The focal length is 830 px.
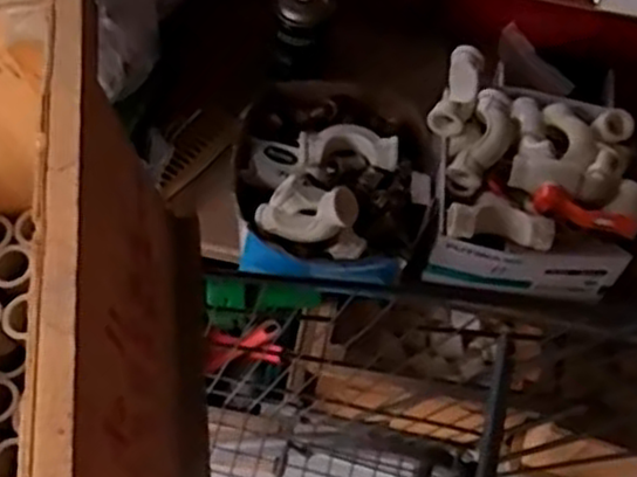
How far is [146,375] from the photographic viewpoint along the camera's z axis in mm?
470

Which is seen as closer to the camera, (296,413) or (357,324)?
(296,413)

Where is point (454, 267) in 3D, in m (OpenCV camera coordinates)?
(0.139, 0.029, 0.842)

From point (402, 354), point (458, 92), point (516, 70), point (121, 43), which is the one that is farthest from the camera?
point (402, 354)

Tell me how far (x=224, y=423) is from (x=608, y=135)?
527 millimetres

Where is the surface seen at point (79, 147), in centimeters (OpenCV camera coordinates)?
(-10.9, -4.1, 37.8)

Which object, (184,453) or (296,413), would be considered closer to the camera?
(184,453)

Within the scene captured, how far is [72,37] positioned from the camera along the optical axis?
40.9cm

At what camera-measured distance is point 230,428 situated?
3.049 feet

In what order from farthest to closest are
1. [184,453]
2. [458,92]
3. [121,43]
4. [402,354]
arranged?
[402,354] > [458,92] > [121,43] > [184,453]

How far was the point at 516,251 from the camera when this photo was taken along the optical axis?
822 millimetres

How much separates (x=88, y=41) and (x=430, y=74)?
2.328 feet

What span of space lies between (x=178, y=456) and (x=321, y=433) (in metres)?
0.43

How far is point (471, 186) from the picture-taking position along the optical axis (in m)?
0.85

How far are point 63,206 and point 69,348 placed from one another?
0.07 metres

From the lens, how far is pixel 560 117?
0.88 m

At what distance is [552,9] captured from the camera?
39.82 inches

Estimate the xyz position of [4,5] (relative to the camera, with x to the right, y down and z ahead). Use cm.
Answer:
(-16.2, -12.1, 42.8)

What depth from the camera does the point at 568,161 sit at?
0.84 metres

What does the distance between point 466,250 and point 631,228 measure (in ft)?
0.52

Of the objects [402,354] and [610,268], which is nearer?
[610,268]

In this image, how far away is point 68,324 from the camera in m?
0.34

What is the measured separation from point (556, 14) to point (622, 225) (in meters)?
0.34
